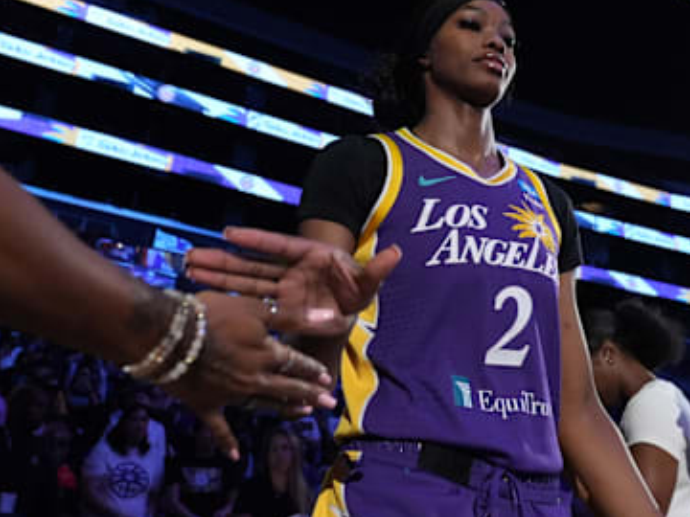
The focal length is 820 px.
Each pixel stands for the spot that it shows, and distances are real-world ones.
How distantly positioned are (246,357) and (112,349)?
15cm

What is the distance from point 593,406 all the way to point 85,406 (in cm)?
792

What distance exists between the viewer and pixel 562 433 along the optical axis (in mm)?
2064

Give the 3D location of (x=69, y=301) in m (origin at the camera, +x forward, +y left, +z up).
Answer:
(0.88, 0.28, -0.05)

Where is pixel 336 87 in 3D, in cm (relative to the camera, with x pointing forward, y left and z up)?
(2500, 19, 510)

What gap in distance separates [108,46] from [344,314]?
23463 millimetres

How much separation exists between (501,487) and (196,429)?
19.0 ft

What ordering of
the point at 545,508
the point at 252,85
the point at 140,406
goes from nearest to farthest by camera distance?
the point at 545,508 → the point at 140,406 → the point at 252,85

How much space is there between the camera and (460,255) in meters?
1.93

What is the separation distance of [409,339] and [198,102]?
21.0m

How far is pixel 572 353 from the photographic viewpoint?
2.11 meters

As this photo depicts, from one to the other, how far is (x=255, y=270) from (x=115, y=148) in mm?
19852

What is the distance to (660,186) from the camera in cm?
3059

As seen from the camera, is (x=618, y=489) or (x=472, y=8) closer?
(x=618, y=489)

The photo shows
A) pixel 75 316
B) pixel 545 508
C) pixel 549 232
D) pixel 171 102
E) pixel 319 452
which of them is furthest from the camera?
pixel 171 102

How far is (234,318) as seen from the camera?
40.0 inches

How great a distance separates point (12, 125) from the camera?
63.2 ft

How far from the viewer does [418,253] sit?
6.37 feet

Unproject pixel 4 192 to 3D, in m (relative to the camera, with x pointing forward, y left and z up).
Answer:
(0.85, 0.32, 0.06)

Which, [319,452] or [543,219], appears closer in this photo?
[543,219]

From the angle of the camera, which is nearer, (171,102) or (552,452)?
(552,452)

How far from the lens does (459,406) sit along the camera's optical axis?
5.77 feet

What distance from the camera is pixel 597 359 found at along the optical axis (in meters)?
4.06
